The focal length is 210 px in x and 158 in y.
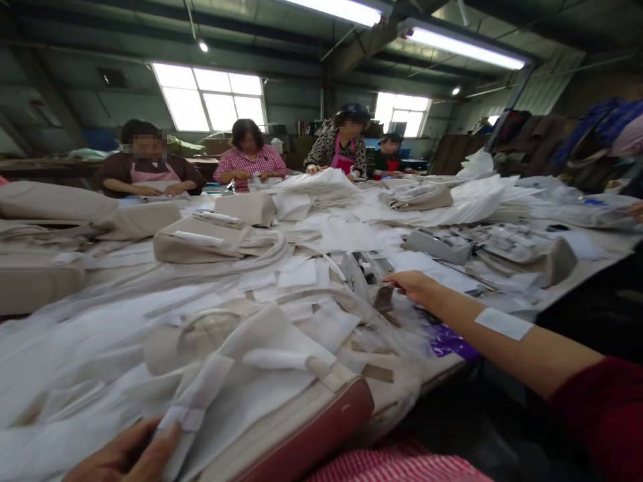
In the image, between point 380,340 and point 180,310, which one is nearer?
point 380,340

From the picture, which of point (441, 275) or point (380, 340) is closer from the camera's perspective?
point (380, 340)

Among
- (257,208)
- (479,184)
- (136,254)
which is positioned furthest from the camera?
(479,184)

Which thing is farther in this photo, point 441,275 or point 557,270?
point 557,270

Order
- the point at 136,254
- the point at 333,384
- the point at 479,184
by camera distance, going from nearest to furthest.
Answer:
the point at 333,384, the point at 136,254, the point at 479,184

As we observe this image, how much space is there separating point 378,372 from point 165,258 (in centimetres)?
70.7

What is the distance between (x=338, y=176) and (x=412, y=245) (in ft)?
2.120

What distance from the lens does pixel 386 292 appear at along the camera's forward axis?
1.547 feet

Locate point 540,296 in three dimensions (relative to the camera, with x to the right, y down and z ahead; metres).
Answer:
(0.618, 0.206, 0.560)

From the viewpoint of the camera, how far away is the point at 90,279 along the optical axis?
0.607m

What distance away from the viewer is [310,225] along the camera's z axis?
0.900 metres

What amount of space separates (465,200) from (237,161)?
154.1cm

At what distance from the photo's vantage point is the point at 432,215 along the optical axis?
87.1cm

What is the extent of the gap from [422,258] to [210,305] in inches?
24.85

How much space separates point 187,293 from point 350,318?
42.9 cm

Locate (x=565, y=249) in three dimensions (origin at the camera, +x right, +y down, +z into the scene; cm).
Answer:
(84.8, 3.9, 68.8)

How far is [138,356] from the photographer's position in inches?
14.76

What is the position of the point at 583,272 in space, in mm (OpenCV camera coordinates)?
(922, 147, 694)

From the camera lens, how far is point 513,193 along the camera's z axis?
0.990 m

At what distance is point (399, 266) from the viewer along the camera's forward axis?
2.042 feet

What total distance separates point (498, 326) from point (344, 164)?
5.677 ft

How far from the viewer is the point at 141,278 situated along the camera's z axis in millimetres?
622

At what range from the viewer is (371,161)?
2.211 metres
